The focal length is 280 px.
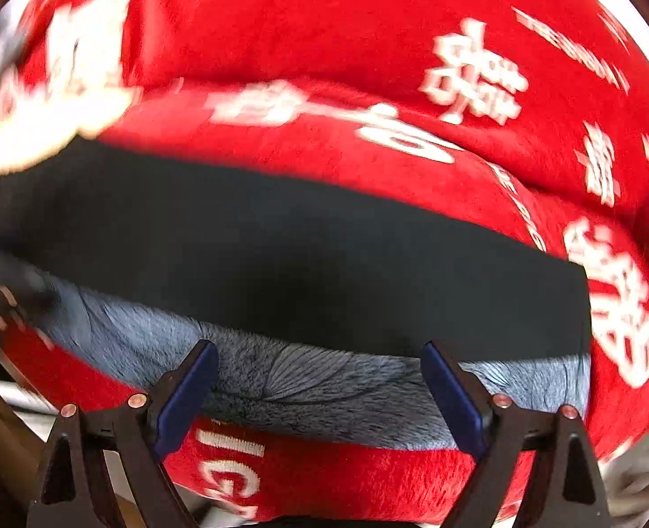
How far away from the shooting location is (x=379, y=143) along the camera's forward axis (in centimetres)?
29.5

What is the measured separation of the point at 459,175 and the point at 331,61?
0.861 feet

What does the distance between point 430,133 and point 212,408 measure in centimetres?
40.6

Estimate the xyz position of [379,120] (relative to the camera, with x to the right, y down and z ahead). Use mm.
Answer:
(78, -203, 345)

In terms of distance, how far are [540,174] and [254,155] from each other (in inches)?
16.60

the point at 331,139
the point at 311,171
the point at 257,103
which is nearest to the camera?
the point at 311,171

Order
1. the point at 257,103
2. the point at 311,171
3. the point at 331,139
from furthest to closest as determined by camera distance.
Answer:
the point at 257,103
the point at 331,139
the point at 311,171

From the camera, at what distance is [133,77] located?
0.390 metres

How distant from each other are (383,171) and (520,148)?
0.909ft

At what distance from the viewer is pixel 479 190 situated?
0.269 meters

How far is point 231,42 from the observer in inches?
13.02

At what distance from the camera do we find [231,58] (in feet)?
1.168

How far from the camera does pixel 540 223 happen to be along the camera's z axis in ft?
0.868

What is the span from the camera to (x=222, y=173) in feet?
0.657

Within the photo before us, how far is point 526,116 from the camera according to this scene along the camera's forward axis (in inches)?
12.41

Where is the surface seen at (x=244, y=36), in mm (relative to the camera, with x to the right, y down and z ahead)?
(-129, -375, 322)

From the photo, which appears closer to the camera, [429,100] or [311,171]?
[311,171]

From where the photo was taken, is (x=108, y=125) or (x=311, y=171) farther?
(x=108, y=125)

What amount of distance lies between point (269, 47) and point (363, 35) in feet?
0.494

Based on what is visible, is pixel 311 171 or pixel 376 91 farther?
pixel 376 91

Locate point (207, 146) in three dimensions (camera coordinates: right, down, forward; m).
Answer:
(-0.126, -0.128, 0.259)

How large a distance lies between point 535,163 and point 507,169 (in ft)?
0.197

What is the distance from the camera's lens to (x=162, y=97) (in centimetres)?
39.4
